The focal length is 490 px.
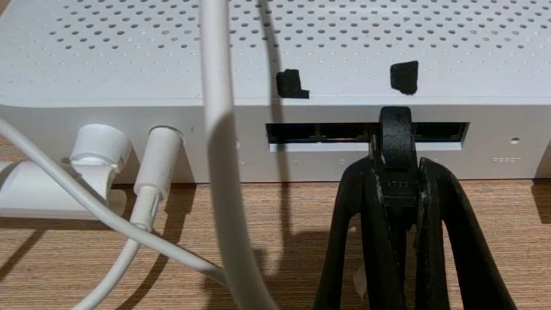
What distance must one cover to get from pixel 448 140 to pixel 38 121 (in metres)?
0.11

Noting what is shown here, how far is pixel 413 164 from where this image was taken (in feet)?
0.39

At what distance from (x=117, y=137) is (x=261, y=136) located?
0.123 ft

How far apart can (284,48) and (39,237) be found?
0.09 metres

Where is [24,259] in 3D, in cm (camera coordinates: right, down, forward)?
(-6.9, 3.0, 14.7)

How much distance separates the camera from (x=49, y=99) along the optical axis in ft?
0.45

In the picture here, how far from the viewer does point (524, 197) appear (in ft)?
0.47

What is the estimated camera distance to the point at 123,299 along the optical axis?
13.4 centimetres

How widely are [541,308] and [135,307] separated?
0.11m

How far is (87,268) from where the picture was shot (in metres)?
0.14

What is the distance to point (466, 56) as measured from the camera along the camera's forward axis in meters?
0.13

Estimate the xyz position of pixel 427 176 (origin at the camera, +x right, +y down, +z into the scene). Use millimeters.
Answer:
(35, 5, 110)

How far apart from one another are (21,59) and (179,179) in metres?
0.05

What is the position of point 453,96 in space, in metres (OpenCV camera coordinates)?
(0.046, -0.015, 0.124)

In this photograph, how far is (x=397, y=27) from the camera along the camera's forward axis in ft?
0.47

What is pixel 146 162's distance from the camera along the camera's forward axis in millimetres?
132

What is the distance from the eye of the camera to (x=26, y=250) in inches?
5.88

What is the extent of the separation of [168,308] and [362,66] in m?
0.08
